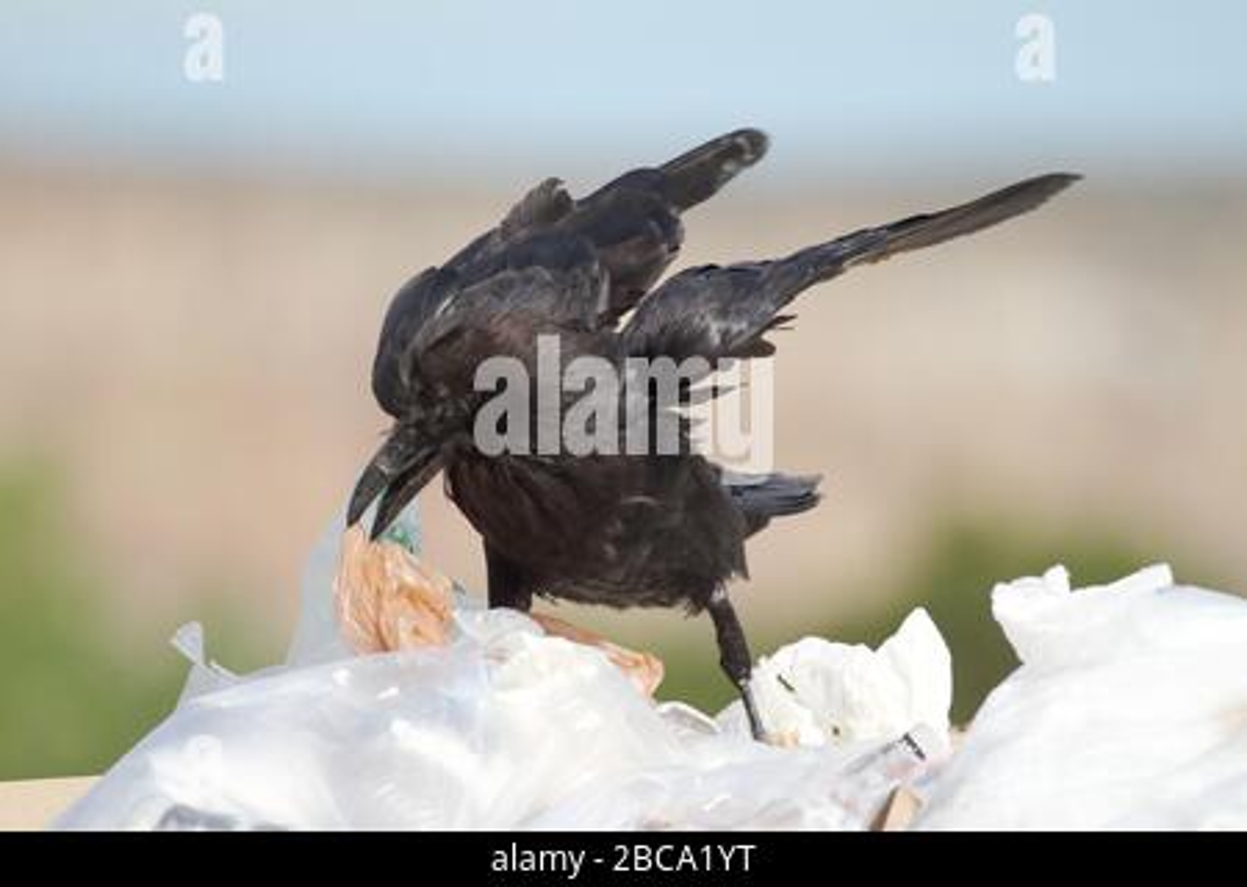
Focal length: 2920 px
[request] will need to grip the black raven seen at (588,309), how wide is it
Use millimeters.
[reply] Roughly 580mm
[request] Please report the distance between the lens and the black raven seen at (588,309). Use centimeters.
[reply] Roughly 213.1cm
